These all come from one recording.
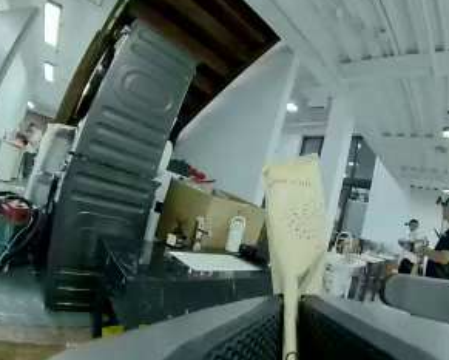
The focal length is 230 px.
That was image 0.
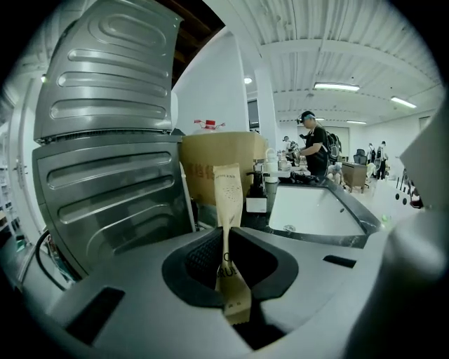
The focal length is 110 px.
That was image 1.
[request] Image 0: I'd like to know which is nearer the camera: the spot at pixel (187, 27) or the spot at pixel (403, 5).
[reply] spot at pixel (403, 5)
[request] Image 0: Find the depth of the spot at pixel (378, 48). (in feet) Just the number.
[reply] 6.0
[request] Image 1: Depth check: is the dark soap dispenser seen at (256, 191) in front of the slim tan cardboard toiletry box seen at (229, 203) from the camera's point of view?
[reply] no
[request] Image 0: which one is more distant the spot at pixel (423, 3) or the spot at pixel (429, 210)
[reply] spot at pixel (429, 210)
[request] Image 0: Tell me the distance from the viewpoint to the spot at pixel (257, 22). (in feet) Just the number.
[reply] 6.6
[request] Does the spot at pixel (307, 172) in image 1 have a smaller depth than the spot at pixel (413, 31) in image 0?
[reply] yes
